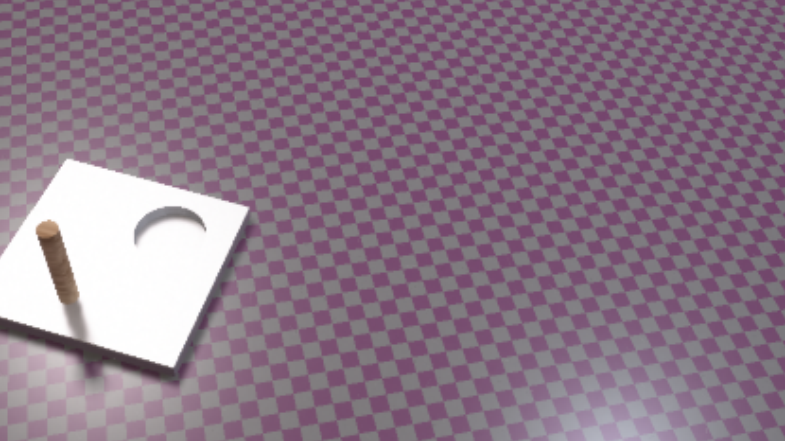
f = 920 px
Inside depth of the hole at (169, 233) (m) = 0.009
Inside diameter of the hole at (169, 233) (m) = 0.044
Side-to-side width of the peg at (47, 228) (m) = 0.012
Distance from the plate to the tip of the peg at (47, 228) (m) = 0.062
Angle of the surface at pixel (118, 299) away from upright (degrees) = 90
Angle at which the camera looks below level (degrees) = 51
